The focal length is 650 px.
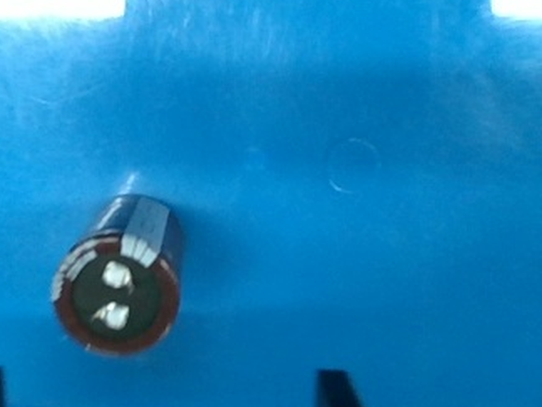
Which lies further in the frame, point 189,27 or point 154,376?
point 154,376

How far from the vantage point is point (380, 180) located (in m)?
0.200

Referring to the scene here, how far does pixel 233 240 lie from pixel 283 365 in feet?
0.145

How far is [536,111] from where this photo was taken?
0.200 metres

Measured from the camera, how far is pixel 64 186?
0.190 meters

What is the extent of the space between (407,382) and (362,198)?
0.062 metres

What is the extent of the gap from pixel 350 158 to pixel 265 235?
0.035 metres

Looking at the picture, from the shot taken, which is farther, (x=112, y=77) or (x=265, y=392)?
(x=265, y=392)

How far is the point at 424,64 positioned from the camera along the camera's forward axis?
0.194m

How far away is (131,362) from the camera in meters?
0.205

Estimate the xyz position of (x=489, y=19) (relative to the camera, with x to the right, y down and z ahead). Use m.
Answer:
(0.063, -0.054, 0.193)

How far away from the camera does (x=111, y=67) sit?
0.184 metres

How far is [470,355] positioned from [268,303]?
67mm

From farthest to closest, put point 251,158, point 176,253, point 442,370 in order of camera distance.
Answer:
point 442,370 > point 251,158 > point 176,253

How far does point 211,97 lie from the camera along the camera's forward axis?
7.45 inches

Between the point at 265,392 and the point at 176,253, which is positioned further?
the point at 265,392

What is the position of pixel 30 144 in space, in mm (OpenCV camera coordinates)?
(-72, -17, 186)

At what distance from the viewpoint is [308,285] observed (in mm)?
205

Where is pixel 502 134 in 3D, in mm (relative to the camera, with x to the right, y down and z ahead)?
(68, -21, 201)

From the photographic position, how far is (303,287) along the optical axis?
20.5cm

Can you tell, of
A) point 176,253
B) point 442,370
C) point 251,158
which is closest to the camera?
point 176,253

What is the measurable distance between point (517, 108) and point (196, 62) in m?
0.096

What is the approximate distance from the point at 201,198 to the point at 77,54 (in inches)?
2.20
